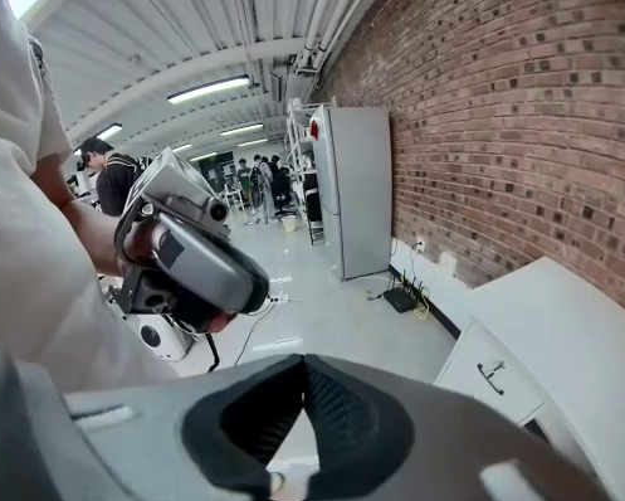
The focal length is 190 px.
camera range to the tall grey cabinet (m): 1.54
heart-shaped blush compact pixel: not found
